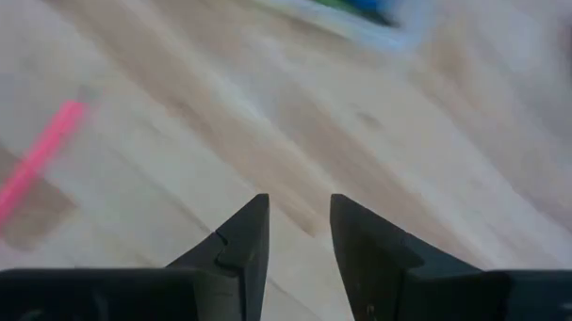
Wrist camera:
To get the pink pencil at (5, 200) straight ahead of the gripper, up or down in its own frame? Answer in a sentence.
For pointing at the pink pencil at (5, 200), the required vertical shift in the gripper's own frame is down.
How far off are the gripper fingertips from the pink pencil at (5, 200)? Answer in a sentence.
The pink pencil at (5, 200) lies roughly 21cm from the fingertips.
